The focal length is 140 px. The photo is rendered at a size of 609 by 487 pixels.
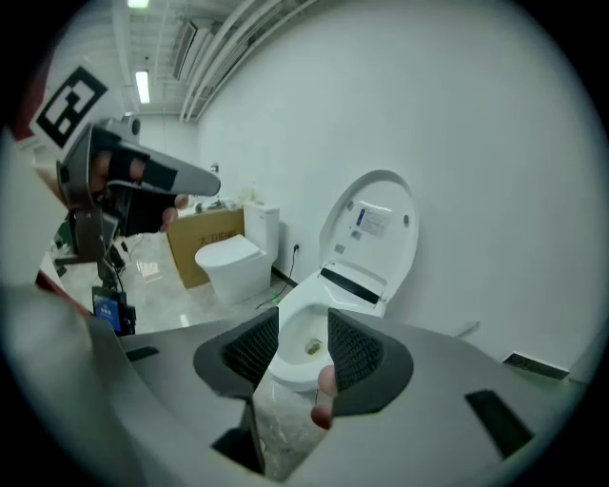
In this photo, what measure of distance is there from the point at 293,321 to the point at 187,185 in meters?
0.659

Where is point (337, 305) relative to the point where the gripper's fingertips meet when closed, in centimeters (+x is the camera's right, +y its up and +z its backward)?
(14.6, -22.5, -47.2)

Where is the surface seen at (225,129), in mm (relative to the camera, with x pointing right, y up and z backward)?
(-1145, 1598, -1595)

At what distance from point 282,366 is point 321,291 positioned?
353 mm

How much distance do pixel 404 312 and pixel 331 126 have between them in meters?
1.130

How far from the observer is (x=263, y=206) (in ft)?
3.314

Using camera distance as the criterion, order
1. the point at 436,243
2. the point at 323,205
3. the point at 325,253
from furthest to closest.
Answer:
the point at 323,205
the point at 325,253
the point at 436,243

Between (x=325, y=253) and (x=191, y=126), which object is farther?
(x=191, y=126)

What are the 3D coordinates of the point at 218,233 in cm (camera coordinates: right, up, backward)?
(-76.5, 6.8, -115.8)

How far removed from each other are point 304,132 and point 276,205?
0.610m

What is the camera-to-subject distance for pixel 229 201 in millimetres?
1281

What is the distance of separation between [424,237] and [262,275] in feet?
3.656

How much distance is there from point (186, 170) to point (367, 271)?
706mm

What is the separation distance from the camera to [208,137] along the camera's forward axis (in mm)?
2121

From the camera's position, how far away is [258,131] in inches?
44.51

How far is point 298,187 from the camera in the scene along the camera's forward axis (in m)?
0.984

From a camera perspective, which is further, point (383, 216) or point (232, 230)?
point (232, 230)

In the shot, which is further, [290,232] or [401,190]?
[290,232]

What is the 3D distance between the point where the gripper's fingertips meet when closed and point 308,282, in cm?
60.9

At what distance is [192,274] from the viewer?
1076 mm

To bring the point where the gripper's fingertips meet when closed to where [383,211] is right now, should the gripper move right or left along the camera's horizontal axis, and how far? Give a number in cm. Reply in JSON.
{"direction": "right", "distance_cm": 35.5}

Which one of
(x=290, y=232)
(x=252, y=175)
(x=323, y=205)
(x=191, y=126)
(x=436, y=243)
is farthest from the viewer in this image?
(x=191, y=126)

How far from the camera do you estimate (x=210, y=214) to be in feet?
3.459

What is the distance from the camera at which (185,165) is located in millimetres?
90

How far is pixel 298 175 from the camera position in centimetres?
95.5

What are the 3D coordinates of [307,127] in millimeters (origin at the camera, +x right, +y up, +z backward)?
(19, 743, -798)

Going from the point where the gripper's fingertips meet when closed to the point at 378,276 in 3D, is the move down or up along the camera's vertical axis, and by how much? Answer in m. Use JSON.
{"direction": "down", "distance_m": 0.109}
